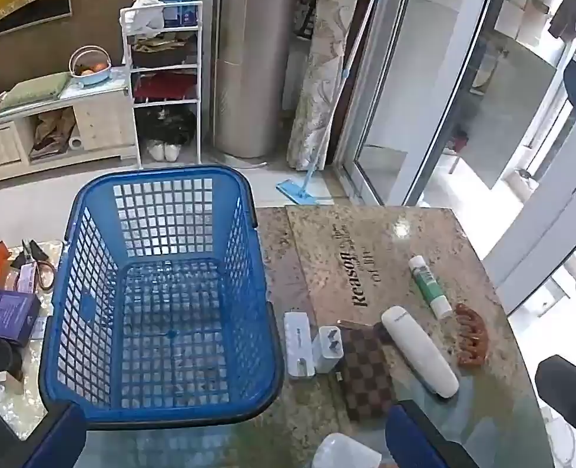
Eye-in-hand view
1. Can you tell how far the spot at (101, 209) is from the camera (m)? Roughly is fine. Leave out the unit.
0.36
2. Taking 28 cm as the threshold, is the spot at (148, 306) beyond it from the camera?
Yes.
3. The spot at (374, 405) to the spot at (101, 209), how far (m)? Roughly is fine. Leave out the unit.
0.37
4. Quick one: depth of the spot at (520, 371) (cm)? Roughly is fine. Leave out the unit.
42
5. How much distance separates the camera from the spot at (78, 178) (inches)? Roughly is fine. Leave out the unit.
64
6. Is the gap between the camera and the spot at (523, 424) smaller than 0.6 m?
Yes.
